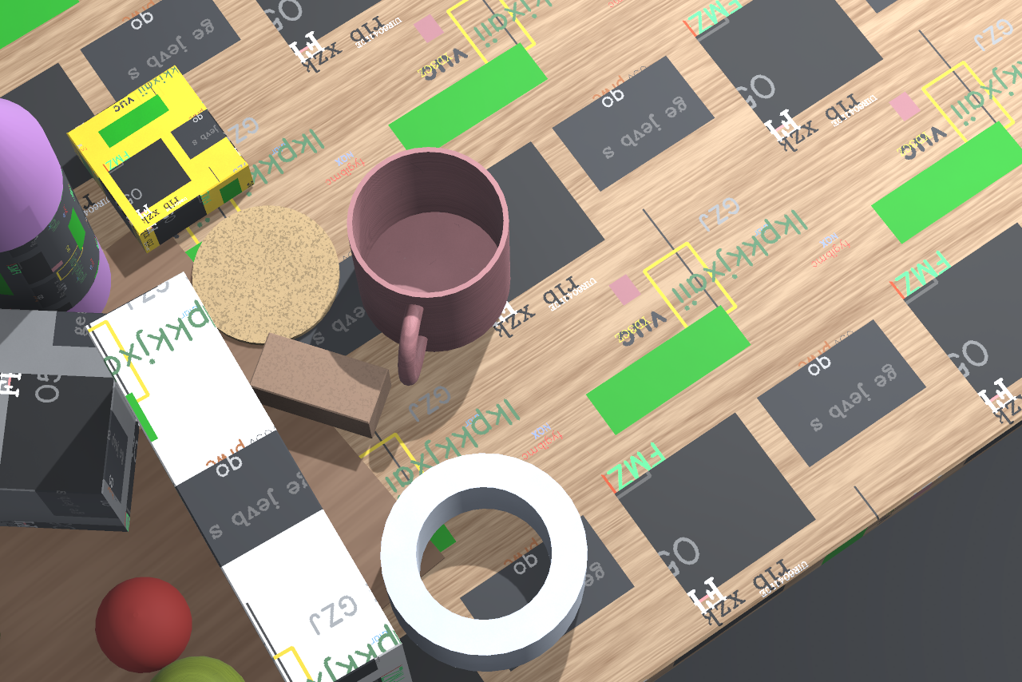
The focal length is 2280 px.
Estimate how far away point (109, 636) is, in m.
1.263
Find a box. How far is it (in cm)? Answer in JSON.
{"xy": [321, 385], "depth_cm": 132.4}
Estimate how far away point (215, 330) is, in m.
1.176
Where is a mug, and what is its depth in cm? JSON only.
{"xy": [429, 247], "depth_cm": 138.3}
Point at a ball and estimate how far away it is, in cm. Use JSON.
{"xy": [143, 624], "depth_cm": 125.8}
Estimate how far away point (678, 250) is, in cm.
138.6
